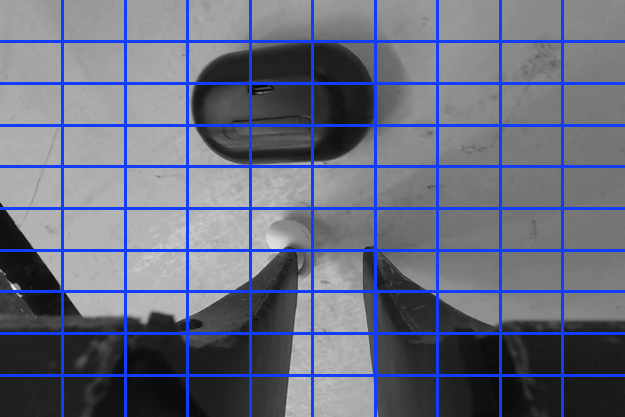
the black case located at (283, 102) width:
38 mm
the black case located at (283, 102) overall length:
65 mm
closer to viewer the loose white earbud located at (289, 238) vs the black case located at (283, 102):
the black case
